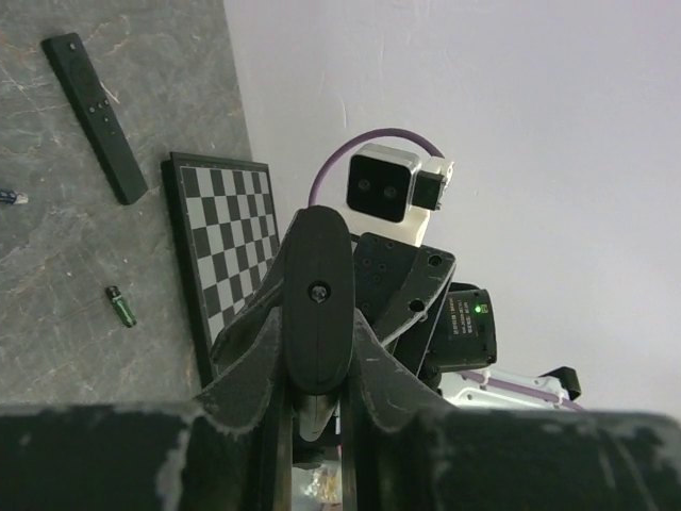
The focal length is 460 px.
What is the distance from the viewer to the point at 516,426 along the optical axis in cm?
3.4

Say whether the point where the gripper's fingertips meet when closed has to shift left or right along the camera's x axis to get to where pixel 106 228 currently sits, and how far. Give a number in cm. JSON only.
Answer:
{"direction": "left", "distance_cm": 20.6}

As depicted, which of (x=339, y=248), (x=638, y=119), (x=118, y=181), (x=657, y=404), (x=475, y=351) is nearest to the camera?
(x=339, y=248)

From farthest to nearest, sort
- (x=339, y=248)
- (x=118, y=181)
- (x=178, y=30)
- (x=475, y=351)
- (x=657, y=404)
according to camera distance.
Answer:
1. (x=657, y=404)
2. (x=178, y=30)
3. (x=118, y=181)
4. (x=475, y=351)
5. (x=339, y=248)

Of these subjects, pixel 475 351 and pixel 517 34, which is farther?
pixel 517 34

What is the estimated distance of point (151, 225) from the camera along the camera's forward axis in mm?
477

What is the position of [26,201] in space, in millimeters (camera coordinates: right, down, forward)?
(-226, -39, 319)

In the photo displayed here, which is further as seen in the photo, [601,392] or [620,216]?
[601,392]

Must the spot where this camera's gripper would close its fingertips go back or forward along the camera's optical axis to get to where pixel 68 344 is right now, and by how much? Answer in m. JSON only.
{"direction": "forward", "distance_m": 0.203}

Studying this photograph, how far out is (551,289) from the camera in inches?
31.45

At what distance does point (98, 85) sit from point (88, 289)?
0.18m

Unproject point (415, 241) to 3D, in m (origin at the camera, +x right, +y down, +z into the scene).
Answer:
(0.048, -0.009, 0.301)

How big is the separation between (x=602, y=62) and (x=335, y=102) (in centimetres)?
41.6

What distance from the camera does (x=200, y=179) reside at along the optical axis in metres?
0.55

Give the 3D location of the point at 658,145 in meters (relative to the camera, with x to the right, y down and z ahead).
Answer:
(0.490, -0.170, 0.722)

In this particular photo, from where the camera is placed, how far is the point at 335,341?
0.09 metres

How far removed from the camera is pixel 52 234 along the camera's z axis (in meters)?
0.35

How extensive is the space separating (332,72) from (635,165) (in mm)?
507

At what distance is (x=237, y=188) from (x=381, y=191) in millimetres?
407

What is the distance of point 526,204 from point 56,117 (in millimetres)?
679

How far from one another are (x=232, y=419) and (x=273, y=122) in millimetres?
783

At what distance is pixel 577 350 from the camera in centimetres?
81.5

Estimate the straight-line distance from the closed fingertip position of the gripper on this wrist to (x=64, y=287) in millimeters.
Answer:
295

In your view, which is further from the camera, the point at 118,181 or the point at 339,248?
the point at 118,181

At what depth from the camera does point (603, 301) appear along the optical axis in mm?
789

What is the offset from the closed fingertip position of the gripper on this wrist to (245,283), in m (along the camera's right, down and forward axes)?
(-0.127, 0.021, 0.495)

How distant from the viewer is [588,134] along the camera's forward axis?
735mm
